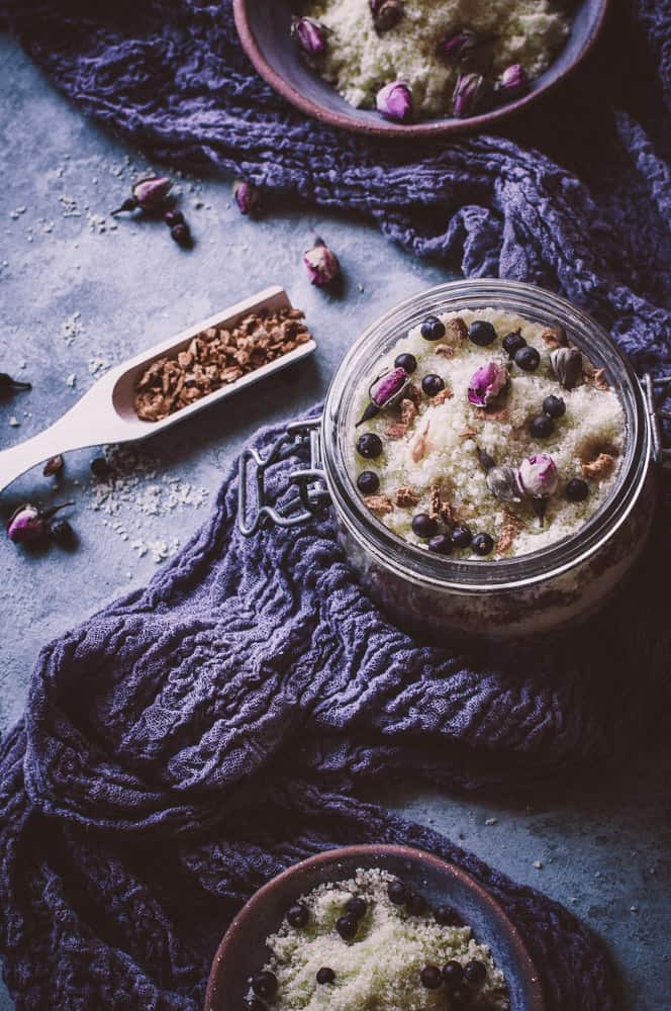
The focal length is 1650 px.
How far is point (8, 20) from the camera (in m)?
0.600
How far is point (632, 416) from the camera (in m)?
0.484
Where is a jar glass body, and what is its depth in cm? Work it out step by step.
Pixel: (497, 580)
Edges: (458, 283), (515, 635)
Span in pixels = √((515 - 458)² + (635 - 283)²) = 357 px
Actual span ≈ 10.6 cm
Distance from the camera = focal length × actual span / span in pixels = 1650 × 10.6 / 357 = 49.0 cm
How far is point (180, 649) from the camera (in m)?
0.538
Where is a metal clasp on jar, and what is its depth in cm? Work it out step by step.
Pixel: (298, 478)
Edges: (245, 536), (320, 419)
Span in pixels = √((320 - 245)² + (536 - 419)²) = 139 px
Actual span ≈ 4.5 cm
Distance from the camera = focal length × actual span / span in pixels = 1650 × 4.5 / 139 = 53.4 cm
